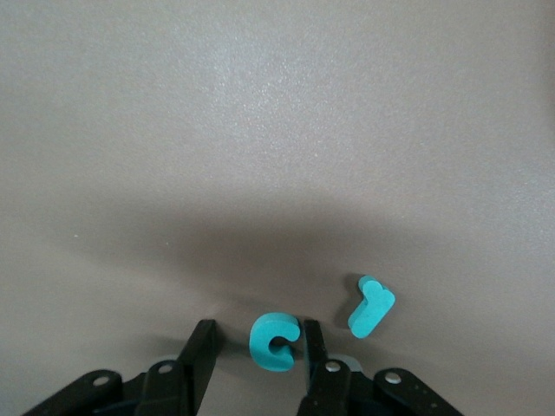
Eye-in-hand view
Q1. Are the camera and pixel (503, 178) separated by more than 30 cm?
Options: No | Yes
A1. No

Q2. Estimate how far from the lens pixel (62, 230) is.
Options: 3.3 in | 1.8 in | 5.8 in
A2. 5.8 in

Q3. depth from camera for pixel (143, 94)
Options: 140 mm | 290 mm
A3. 140 mm

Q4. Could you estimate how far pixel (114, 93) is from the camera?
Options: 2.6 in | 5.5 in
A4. 5.5 in

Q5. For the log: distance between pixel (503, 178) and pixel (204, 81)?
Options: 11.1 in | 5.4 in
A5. 5.4 in

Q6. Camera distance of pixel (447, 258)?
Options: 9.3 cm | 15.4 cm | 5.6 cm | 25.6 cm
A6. 15.4 cm

